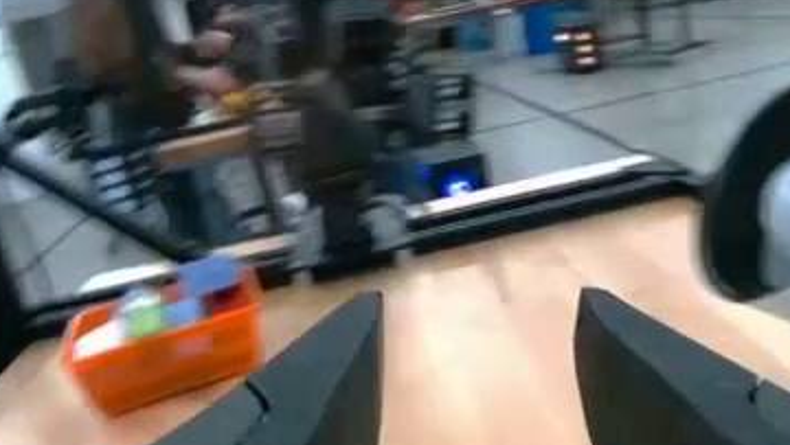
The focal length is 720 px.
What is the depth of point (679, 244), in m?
0.647
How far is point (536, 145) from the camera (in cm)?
449.5
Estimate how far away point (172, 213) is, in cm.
205.4
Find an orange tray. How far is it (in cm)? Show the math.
Location: (187, 358)
Opposite edges: (66, 370), (258, 322)
Size in the image = sqrt((258 - 66)**2 + (370 - 322)**2) = 198 px
Real size ~ 14.0 cm
Distance from the camera = focal length * real size / size in the image = 720 * 14.0 / 198 = 50.9 cm
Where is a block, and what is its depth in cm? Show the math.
Location: (211, 272)
Opposite edges: (181, 277), (238, 277)
Size in the image = 238 - 181 = 57 px
Real size ~ 4.8 cm
Distance from the camera = focal length * real size / size in the image = 720 * 4.8 / 57 = 60.6 cm
